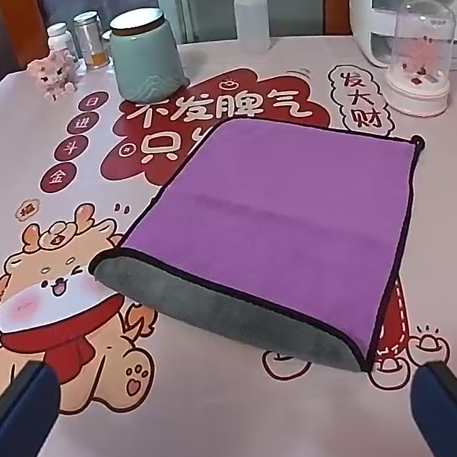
Suppose the purple towel at 275,238 gets the label 'smaller item' and the teal canister at 147,62 gets 'larger item'. Is that labeling mistaken?
yes

If each had a box made to fit it snugly and you swapped their boxes, which would not fit in its new box, the teal canister at 147,62 or the purple towel at 275,238?
the purple towel

